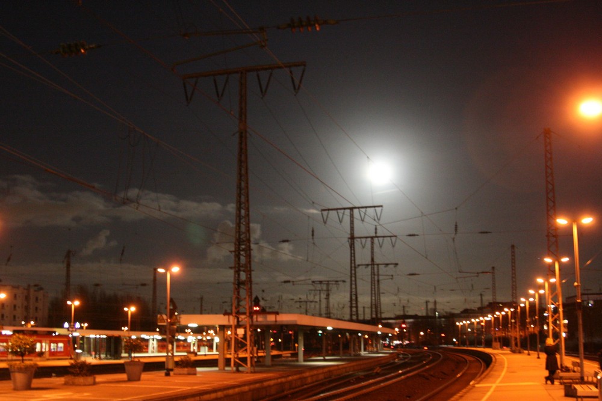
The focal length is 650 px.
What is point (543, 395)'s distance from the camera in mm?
20719

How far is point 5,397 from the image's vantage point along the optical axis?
21375 millimetres

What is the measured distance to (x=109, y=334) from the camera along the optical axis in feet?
213

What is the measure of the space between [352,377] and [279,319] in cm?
588

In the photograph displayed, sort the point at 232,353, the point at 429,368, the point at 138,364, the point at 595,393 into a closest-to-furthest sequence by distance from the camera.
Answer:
1. the point at 595,393
2. the point at 138,364
3. the point at 232,353
4. the point at 429,368

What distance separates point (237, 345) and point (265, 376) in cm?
741

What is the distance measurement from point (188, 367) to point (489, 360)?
110ft

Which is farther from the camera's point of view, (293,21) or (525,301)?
(525,301)

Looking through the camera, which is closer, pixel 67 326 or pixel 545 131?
pixel 545 131

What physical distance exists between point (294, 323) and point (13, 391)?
19.8 m

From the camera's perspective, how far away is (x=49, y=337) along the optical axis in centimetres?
6000

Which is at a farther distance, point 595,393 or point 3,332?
point 3,332

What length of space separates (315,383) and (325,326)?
45.8 feet

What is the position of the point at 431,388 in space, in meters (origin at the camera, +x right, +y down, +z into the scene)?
(6.75, 9.72, 33.50)

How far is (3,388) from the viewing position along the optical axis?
82.4ft

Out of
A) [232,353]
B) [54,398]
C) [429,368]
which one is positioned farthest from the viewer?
[429,368]

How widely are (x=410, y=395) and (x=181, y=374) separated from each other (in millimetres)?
12310

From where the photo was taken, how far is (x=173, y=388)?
25625 mm

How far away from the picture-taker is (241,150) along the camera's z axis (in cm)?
3356

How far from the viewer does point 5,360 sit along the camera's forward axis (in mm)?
54250

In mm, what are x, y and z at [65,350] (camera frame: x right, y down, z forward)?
(-22890, 14558, 63094)

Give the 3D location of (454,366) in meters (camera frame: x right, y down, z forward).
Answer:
(12.96, 14.05, 54.94)

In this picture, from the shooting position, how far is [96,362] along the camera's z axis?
52094 mm
